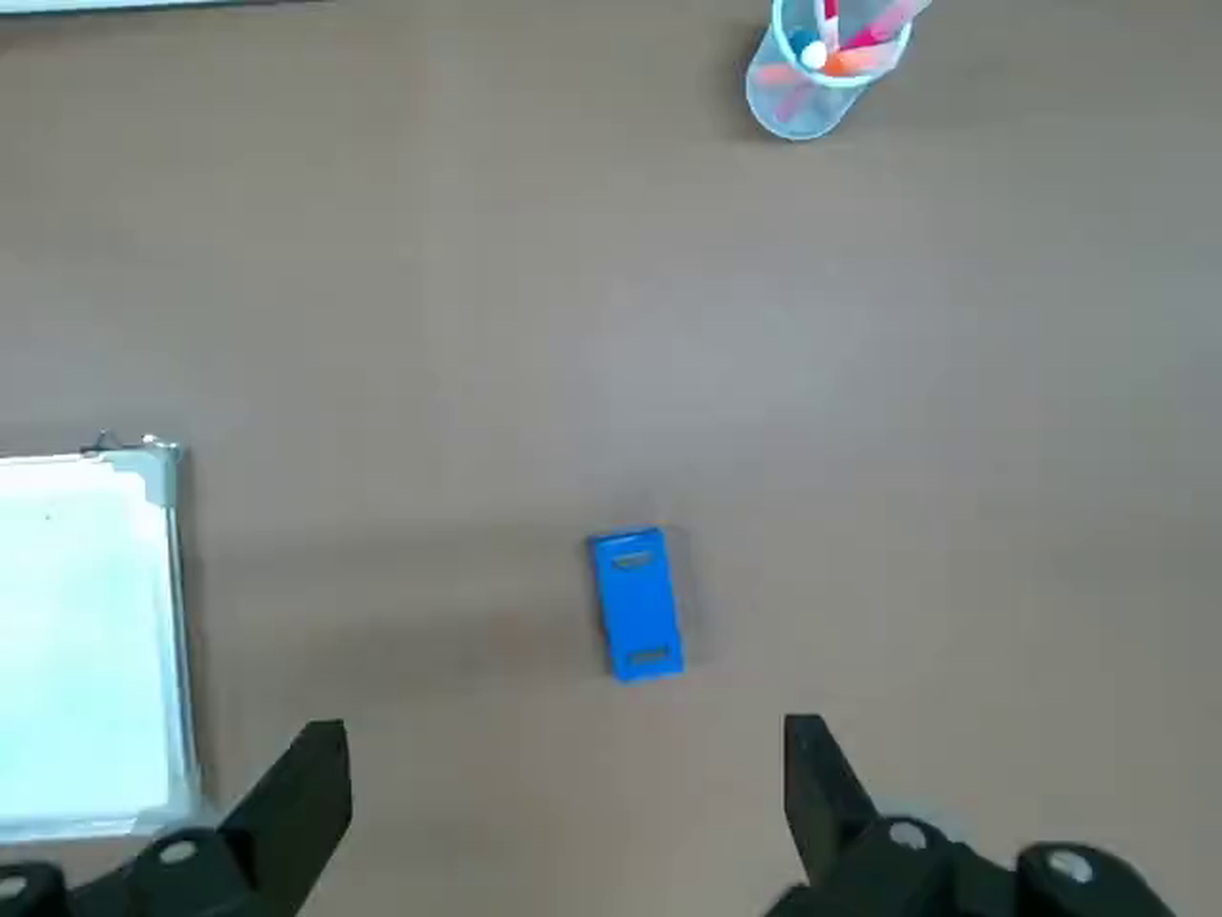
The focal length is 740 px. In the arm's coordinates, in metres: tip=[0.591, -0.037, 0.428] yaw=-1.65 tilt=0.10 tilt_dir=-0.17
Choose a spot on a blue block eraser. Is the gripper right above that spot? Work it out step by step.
Blue block eraser: at (631, 558)
Where the gripper would land: (600, 522)
Offset right in the image ~ 0.023 m
Offset up in the image ~ -0.024 m
Image right, in the arm's axes = (cos(yaw), sin(yaw)) = (cos(-1.65), sin(-1.65)) = (-0.079, -0.997)
Image up, in the arm's axes = (-sin(yaw), cos(yaw)) = (0.997, -0.079)
Move = offset right * image right + offset up * image up = 0.023 * (-0.079, -0.997) + (-0.024) * (0.997, -0.079) = (-0.026, -0.021) m
New position = tip + move = (0.591, -0.037) + (-0.026, -0.021) = (0.565, -0.058) m
Length of the move = sqrt((-0.026)**2 + (-0.021)**2) = 0.033 m
Lined up (within 0.02 m)? 0.033 >= 0.02, so no
